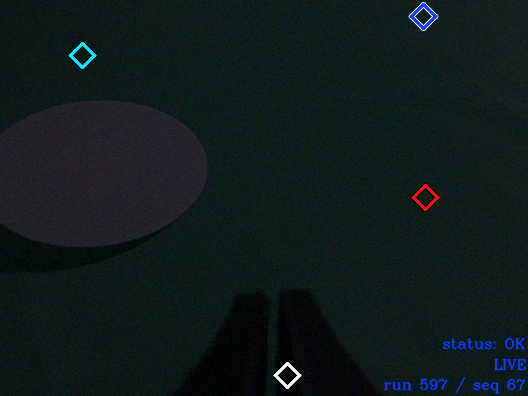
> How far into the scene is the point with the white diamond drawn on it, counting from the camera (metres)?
0.093
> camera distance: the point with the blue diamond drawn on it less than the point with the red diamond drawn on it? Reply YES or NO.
NO
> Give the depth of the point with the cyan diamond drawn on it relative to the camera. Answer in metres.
0.459
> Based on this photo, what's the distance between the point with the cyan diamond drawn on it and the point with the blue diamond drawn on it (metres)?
0.250
